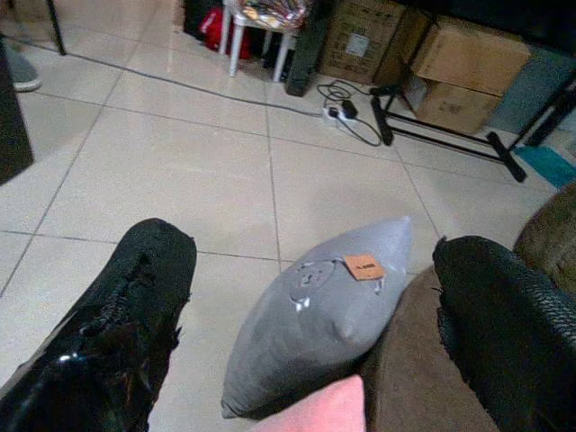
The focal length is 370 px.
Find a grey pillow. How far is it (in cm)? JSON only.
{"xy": [316, 310], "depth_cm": 44.5}
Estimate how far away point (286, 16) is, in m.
1.365
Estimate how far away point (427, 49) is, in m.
1.515
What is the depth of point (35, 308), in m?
0.708
